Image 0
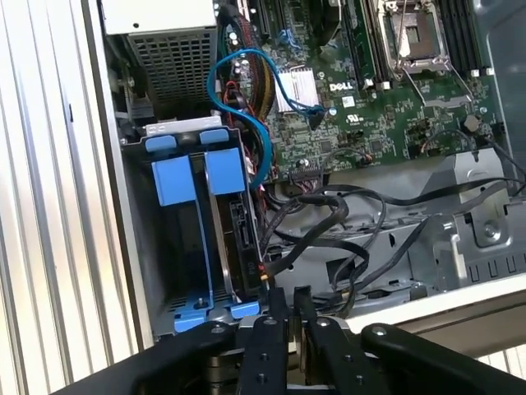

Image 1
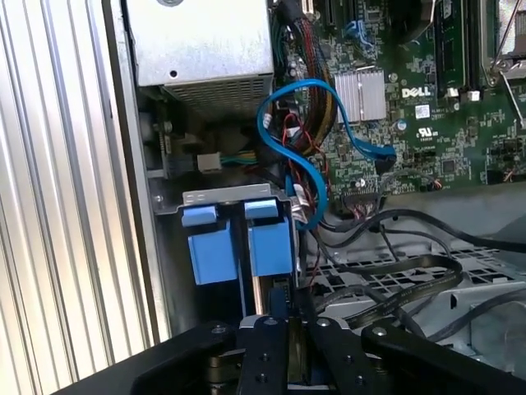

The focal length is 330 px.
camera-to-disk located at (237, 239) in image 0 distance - 19.6 cm.
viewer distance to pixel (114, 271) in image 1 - 32.2 cm.
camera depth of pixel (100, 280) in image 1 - 32.2 cm.
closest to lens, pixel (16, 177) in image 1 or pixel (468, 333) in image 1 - Pixel (468, 333) in image 1.
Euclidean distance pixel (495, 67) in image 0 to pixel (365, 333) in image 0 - 42.1 cm.
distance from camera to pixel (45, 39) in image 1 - 29.7 cm.
